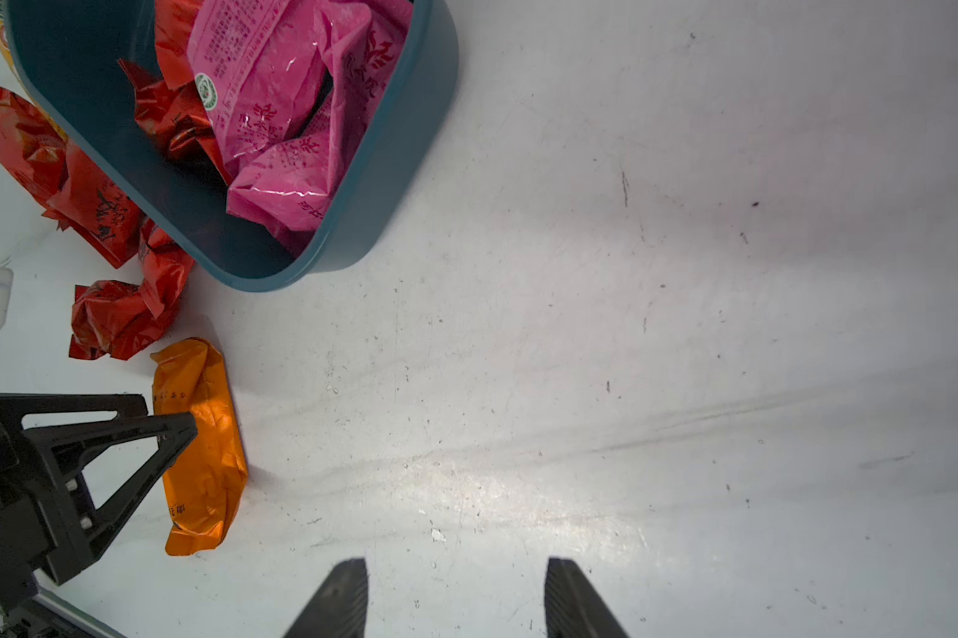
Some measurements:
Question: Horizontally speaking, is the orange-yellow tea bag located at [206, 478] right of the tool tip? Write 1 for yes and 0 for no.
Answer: 0

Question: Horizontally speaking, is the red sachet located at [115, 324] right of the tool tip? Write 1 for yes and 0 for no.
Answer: 0

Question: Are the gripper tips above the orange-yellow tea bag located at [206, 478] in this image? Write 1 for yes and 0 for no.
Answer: 0.

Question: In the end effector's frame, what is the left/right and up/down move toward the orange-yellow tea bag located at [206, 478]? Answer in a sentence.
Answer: You'd move 17.1 centimetres left and 10.9 centimetres down.

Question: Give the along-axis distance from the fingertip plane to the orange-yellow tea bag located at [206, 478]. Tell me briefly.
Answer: Close to 14.7 centimetres.

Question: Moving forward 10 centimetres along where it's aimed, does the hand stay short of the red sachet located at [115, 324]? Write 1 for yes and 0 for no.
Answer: 1

